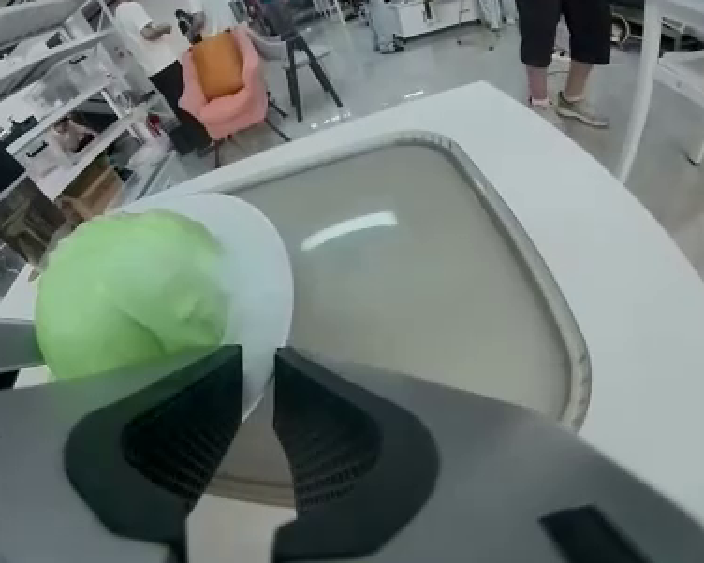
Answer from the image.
Prompt: distance from camera to the point at (407, 221) (cm)?
Response: about 19.8 centimeters

Prompt: Which one is less deep in the scene, the point at (347, 287) or the point at (356, 199)?
Response: the point at (347, 287)

Prompt: Roughly how much farther back than the point at (347, 152) is the point at (414, 28) (cm)?
Response: about 202.8 centimeters

Prompt: What's the camera depth reading for the point at (158, 77) (cm)?
Response: about 143.7 centimeters

Prompt: From the viewpoint of this shot, is the point at (113, 201) under 78 centimeters away? (yes/no)
Response: no

Prompt: In the actual world, the point at (356, 199) is how far from the point at (347, 287) (cm)?
Response: about 7.9 centimeters

